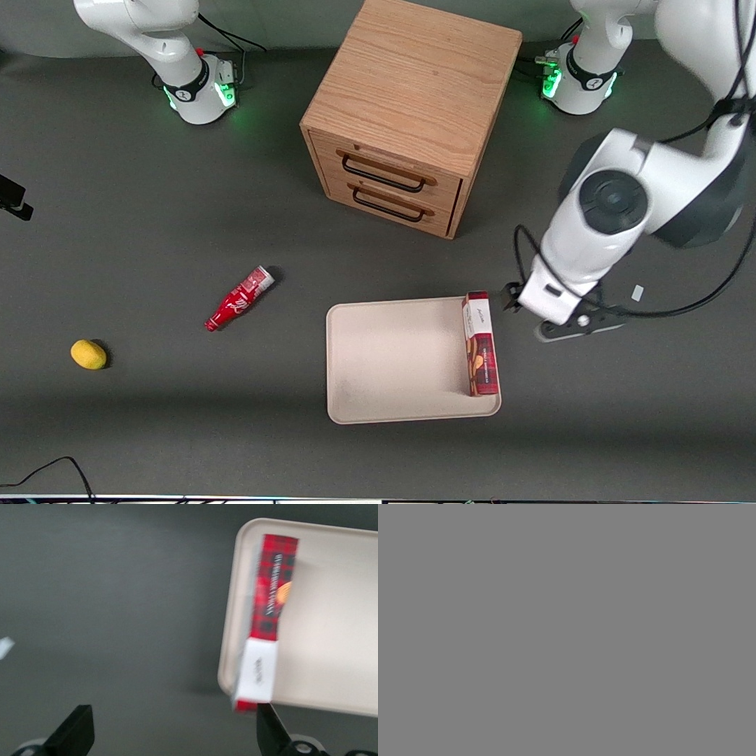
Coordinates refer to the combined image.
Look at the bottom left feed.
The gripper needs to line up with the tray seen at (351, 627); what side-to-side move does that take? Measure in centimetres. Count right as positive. 24.7
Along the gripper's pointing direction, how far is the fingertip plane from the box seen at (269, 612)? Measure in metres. 0.147
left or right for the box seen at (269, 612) right
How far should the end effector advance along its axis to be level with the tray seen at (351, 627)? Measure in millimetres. 251
